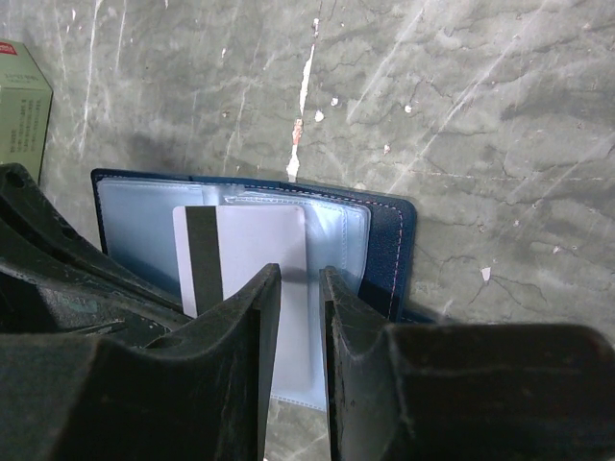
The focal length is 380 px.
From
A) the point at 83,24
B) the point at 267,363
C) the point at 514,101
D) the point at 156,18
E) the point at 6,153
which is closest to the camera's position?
the point at 514,101

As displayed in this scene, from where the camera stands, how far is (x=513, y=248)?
0.370ft

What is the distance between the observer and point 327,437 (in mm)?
183

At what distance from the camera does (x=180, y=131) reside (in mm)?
197

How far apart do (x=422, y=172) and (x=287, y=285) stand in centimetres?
7.1

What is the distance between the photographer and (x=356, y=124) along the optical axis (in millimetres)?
135

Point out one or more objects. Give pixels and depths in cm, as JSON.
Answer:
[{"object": "table", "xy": [462, 115], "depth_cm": 11.3}, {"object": "grey credit card", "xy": [255, 240], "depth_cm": 15.6}]

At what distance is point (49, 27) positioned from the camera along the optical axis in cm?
26.0

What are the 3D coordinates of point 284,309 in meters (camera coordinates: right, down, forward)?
(-0.013, 0.035, 0.162)

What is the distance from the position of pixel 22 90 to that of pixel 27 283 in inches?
7.52

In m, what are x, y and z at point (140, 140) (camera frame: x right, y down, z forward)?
(-0.103, -0.052, 0.223)

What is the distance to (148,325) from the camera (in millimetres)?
161

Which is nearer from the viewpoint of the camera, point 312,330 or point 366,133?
point 366,133

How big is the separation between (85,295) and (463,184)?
0.146m

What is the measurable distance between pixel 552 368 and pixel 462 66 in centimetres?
10.1

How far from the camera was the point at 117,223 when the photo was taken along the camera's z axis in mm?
204

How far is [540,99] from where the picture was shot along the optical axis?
0.329ft

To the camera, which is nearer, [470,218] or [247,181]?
[470,218]
